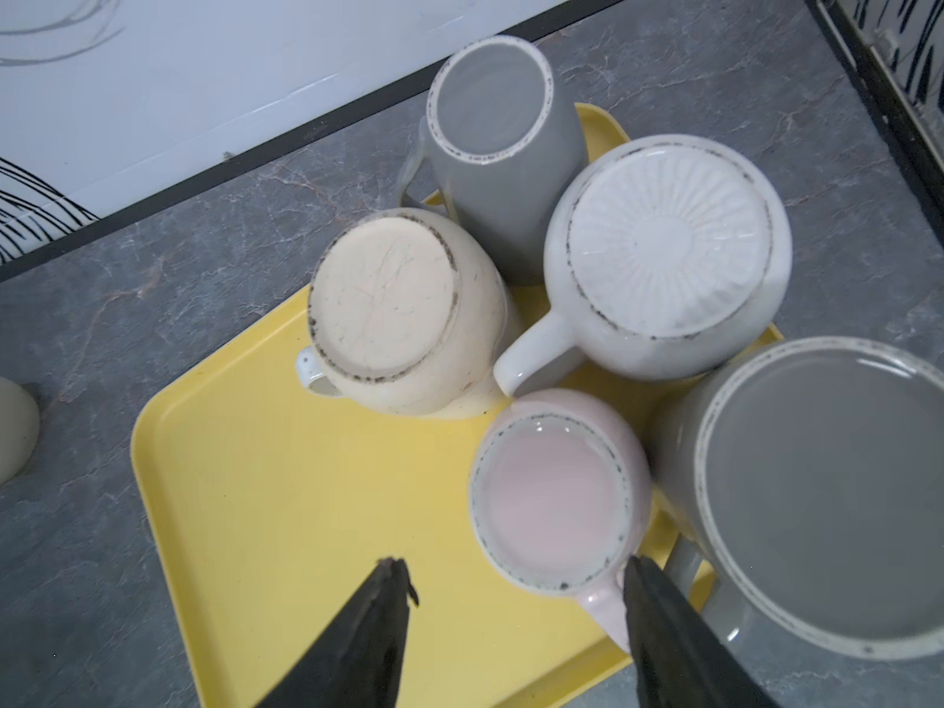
As seen in the photo, from the yellow tray near (287, 490) the gripper is off to the right.
Best lateral move for the gripper to line up with the pale mug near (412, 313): left.
The way the yellow tray near (287, 490) must go, vertically in the frame, to land at the pale mug is up.
the depth move for the pale mug to reach the yellow tray near (287, 490), relative to the camera, is farther
